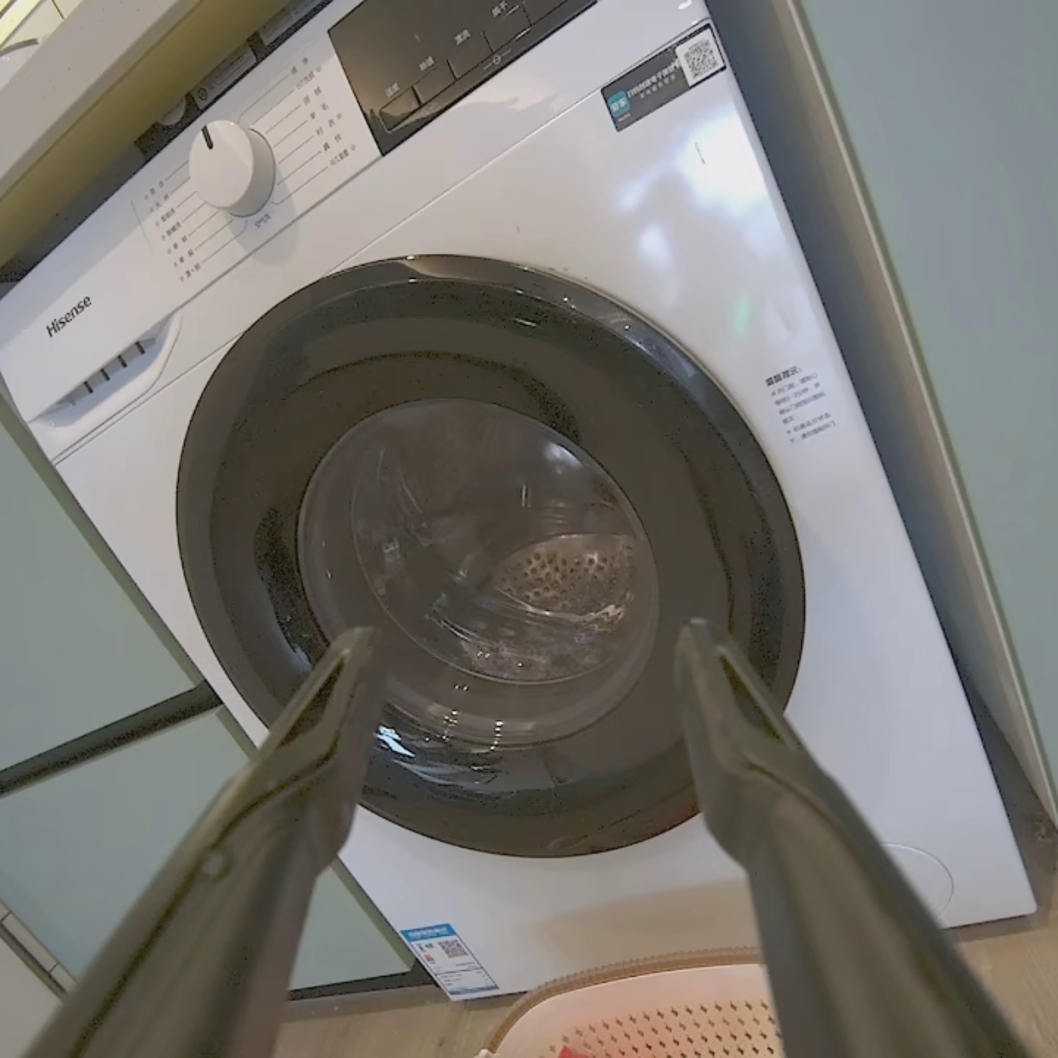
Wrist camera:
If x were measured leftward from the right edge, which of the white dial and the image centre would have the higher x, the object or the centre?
The object
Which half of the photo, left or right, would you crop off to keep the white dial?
Right
